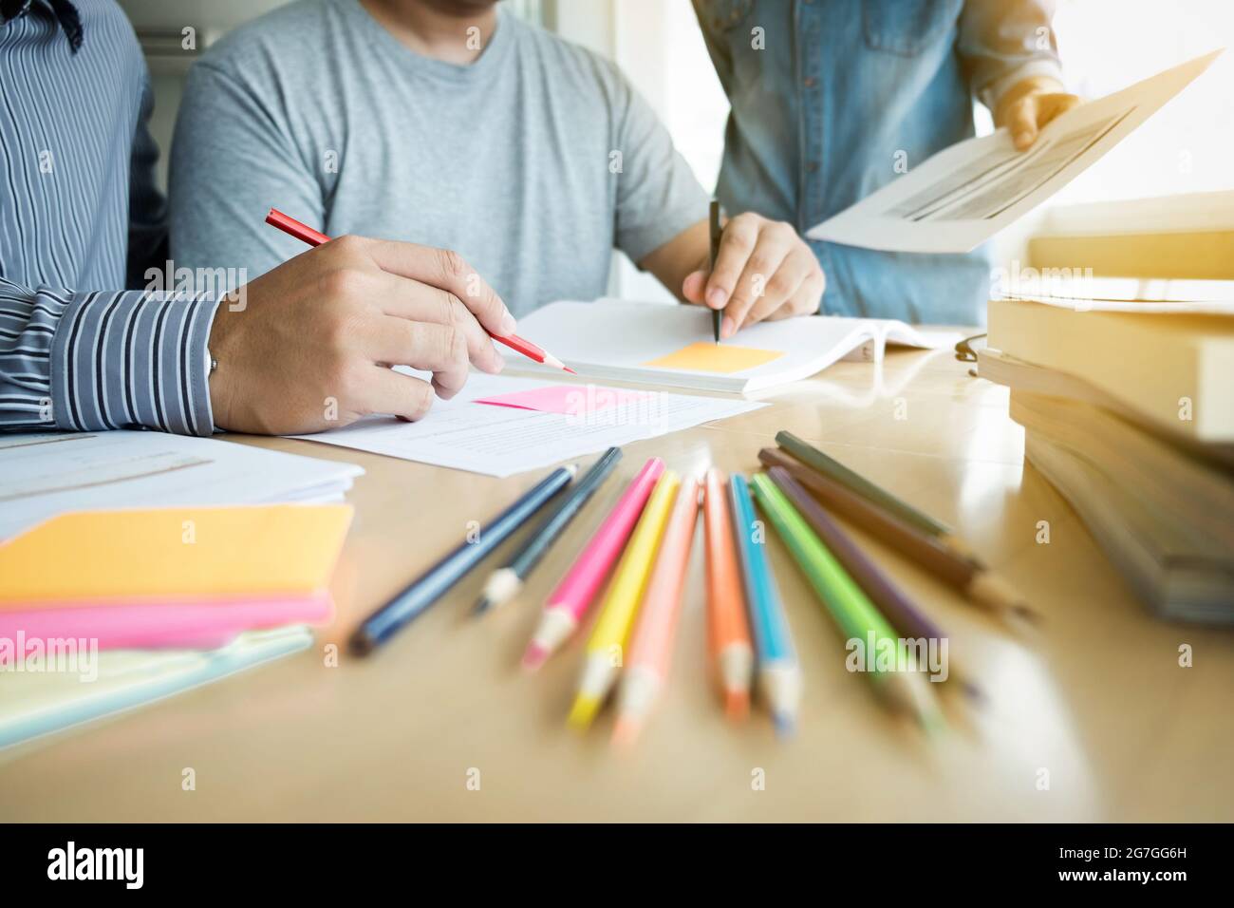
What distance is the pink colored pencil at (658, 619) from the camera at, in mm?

around 382 millimeters

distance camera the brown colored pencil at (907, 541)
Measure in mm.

around 456 millimeters

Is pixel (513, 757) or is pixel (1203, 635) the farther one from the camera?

pixel (1203, 635)

